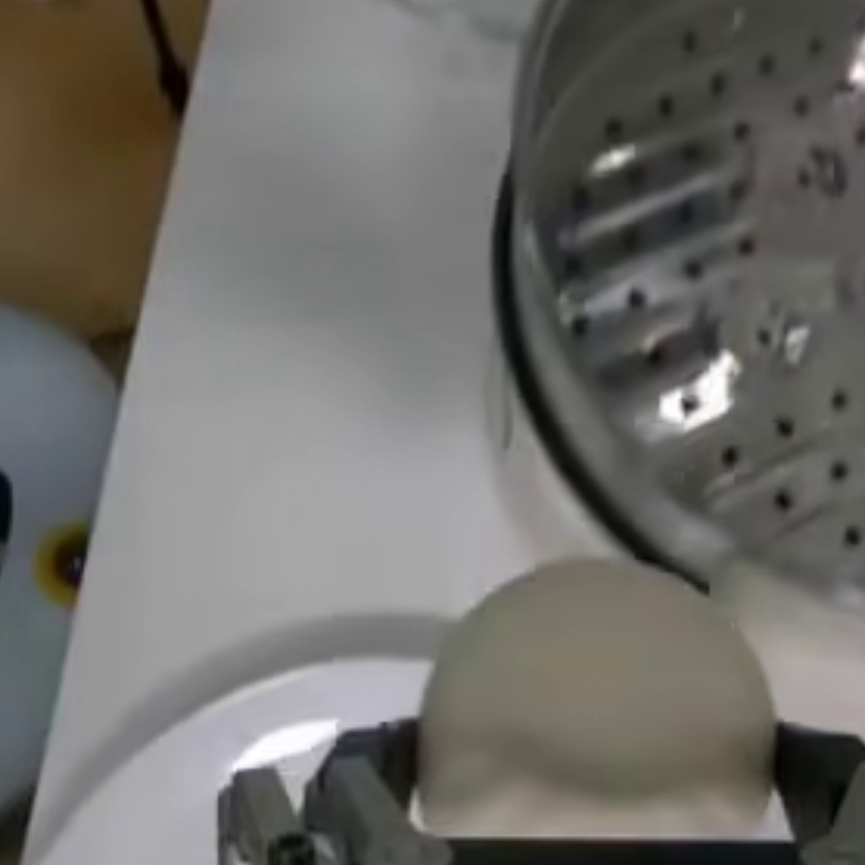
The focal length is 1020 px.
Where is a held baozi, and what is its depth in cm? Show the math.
Location: (595, 701)
Opposite edges: (424, 698), (770, 698)
Size in the image = 770 - 424 = 346 px
Real size ≈ 7.7 cm
Distance = focal length · real size / size in the image = 1020 · 7.7 / 346 = 22.7 cm
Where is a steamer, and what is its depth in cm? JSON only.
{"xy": [785, 427], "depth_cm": 37.5}
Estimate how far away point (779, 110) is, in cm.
41.3
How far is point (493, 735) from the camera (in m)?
0.220
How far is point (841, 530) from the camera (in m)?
0.367
